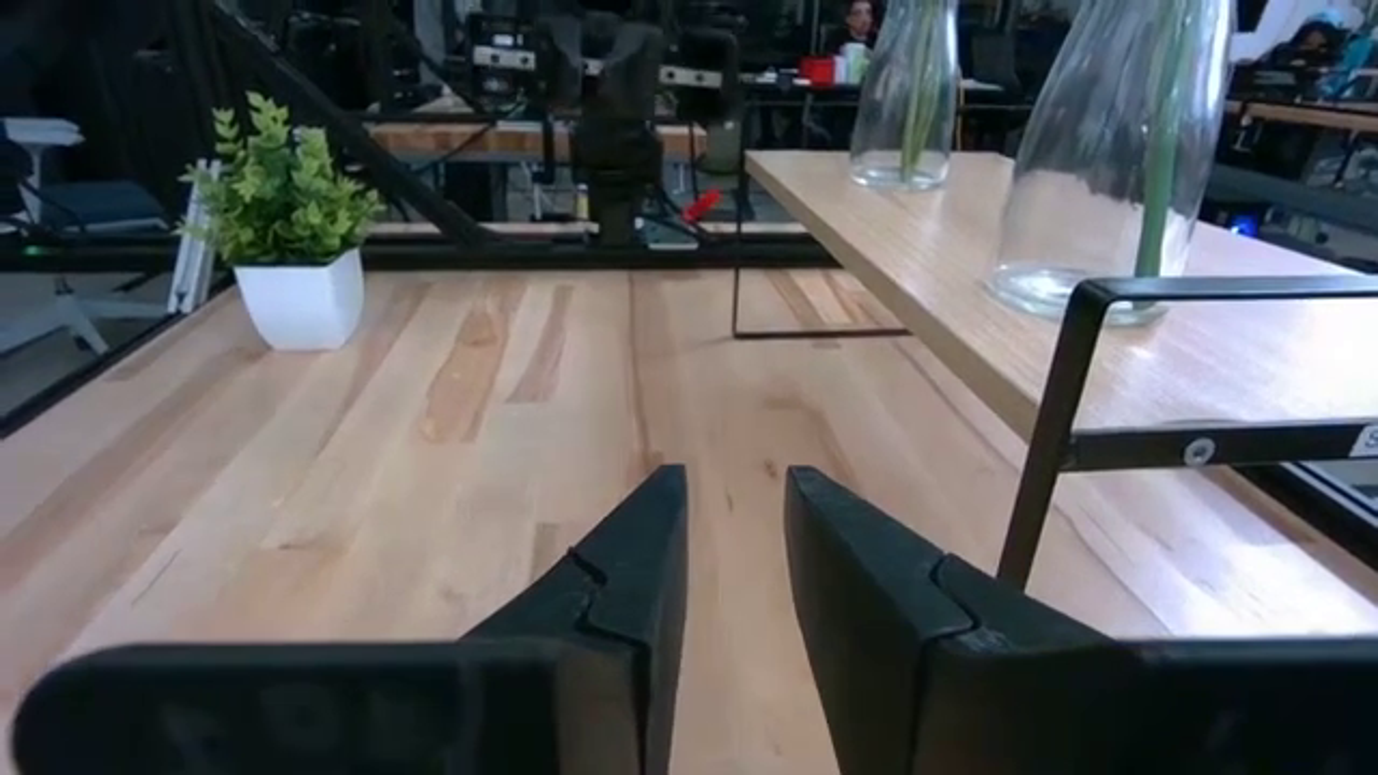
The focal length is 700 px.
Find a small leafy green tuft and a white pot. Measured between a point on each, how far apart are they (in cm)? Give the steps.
Small leafy green tuft: at (289, 207), depth ≈ 47.6 cm
White pot: at (304, 300), depth ≈ 50.3 cm
Offset in the image plane ≈ 6.1 cm
Depth offset = 50.3 - 47.6 = 2.7 cm
Straight-line distance = √(offset in the image plane² + depth offset²) = √(6.1² + 2.7²) = 6.7 cm
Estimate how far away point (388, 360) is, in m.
0.516
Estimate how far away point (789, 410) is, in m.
0.465
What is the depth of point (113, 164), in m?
2.801
